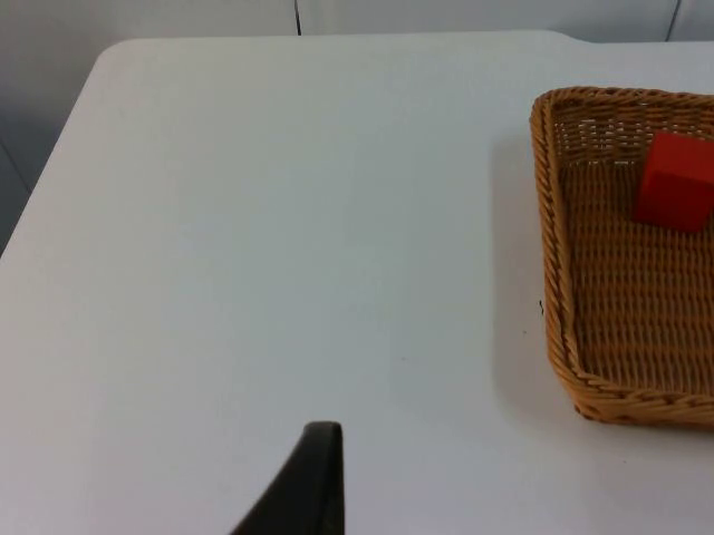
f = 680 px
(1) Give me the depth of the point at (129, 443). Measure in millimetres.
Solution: 435mm.
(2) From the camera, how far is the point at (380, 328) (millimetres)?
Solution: 487mm.
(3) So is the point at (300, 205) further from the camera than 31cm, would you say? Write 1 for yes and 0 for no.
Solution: 1
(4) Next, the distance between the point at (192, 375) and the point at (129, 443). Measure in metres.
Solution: 0.059m.
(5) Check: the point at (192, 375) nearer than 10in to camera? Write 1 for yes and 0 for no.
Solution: 0
